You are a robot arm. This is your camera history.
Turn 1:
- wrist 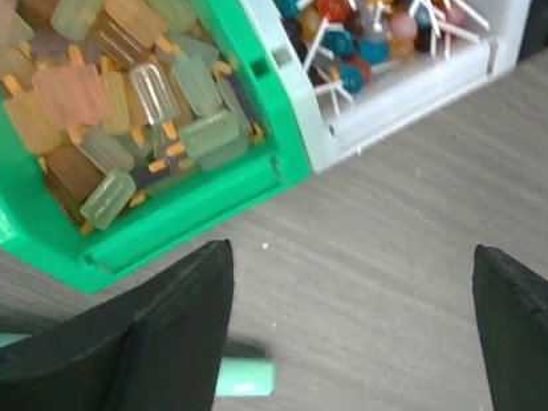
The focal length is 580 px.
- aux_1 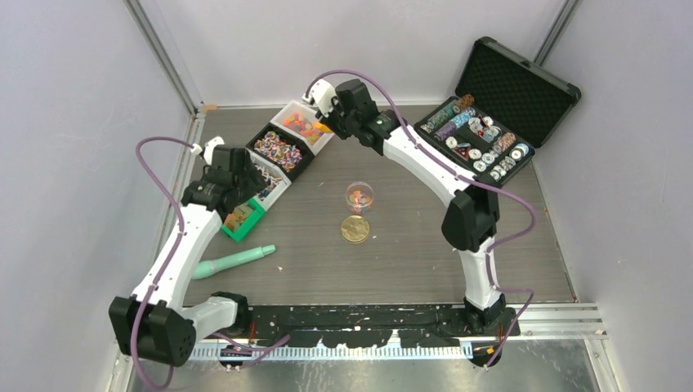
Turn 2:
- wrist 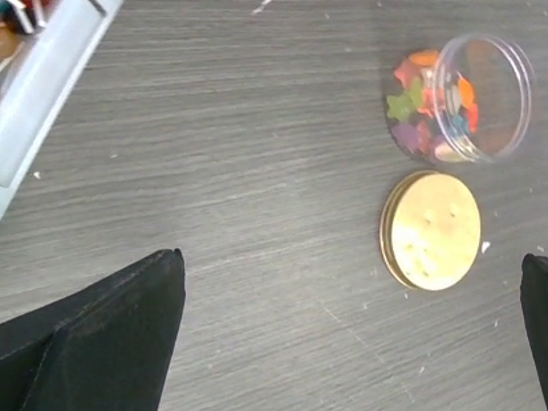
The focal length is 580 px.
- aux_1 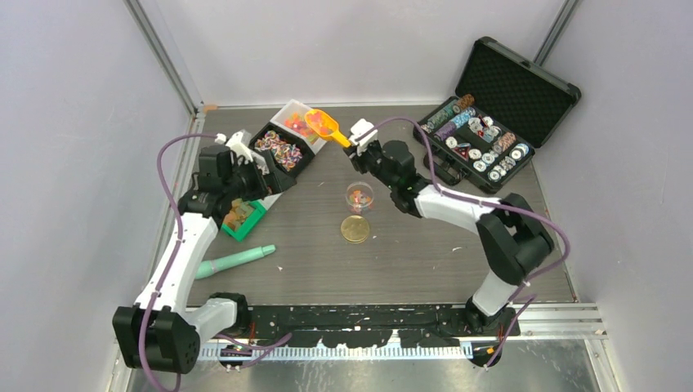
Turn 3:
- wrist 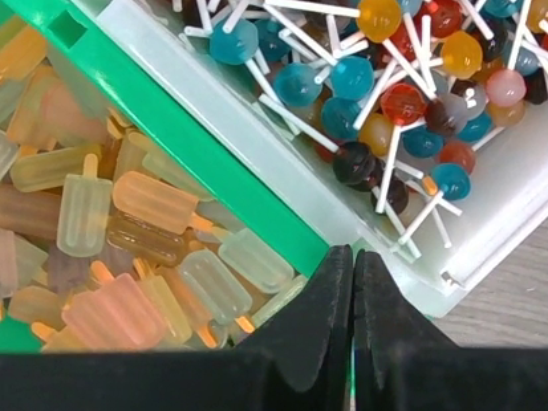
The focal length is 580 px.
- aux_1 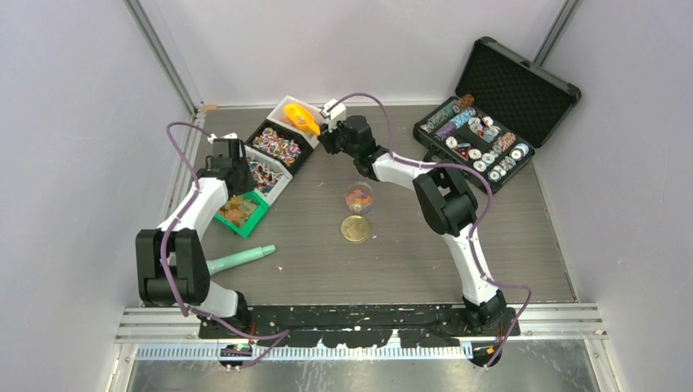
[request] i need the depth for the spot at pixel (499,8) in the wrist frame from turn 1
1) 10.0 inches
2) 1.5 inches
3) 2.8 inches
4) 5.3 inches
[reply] 1) 10.0 inches
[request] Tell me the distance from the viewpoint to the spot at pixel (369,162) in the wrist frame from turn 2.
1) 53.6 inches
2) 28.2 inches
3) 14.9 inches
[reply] 3) 14.9 inches
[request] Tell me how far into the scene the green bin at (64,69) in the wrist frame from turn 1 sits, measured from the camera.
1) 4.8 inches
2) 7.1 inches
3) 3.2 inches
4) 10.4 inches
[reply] 4) 10.4 inches
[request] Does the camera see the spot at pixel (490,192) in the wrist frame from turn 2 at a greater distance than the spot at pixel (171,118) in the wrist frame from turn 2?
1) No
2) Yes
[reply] 2) Yes
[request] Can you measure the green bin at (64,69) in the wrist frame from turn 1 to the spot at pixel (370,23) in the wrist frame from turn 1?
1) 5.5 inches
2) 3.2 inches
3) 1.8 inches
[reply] 1) 5.5 inches
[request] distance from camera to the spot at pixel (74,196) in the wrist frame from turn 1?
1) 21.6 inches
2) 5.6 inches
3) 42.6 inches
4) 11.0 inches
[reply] 4) 11.0 inches
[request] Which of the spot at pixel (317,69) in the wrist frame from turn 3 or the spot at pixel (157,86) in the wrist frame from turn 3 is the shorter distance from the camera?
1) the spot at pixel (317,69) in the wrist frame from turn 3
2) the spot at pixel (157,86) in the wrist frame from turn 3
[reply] 2) the spot at pixel (157,86) in the wrist frame from turn 3
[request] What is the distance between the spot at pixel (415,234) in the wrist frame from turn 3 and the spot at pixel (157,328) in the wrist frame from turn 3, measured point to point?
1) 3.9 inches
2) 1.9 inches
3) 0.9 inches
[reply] 1) 3.9 inches
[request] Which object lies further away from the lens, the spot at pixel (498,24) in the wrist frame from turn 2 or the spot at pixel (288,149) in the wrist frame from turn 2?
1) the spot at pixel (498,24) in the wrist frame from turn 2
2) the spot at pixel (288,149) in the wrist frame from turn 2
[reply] 1) the spot at pixel (498,24) in the wrist frame from turn 2
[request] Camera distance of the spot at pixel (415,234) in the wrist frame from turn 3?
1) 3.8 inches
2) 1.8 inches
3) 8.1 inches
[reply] 3) 8.1 inches
